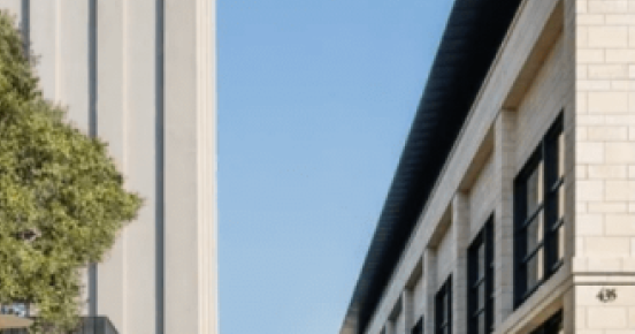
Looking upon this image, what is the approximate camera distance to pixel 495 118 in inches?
1027

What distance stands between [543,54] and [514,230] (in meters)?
3.94

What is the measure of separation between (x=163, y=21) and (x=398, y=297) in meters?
28.5

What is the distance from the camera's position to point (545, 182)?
73.9 feet

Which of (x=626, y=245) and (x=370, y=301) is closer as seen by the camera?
(x=626, y=245)

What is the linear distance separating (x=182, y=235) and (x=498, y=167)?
45.6m

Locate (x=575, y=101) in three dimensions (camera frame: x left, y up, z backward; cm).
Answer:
(-276, 69, -1889)

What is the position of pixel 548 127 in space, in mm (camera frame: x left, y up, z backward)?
(-2889, 496, -22143)

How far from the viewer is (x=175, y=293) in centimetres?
7024

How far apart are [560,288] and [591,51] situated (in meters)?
2.75

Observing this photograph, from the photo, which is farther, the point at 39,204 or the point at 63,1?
the point at 63,1

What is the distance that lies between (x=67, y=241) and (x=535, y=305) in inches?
483

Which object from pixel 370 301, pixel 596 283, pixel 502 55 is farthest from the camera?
pixel 370 301

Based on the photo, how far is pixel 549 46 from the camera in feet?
72.0

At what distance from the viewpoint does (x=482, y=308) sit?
2926 centimetres

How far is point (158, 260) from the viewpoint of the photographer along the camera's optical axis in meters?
70.9

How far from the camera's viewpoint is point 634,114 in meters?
18.9

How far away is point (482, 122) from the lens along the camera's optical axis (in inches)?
1091

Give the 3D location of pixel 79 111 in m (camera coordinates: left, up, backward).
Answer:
(9.71, 2.28, -71.62)

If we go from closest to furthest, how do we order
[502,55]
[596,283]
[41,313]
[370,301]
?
[596,283] → [502,55] → [41,313] → [370,301]

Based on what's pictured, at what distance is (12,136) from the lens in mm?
30942

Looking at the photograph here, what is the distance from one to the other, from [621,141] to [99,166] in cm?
1721

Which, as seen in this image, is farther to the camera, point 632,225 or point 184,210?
point 184,210
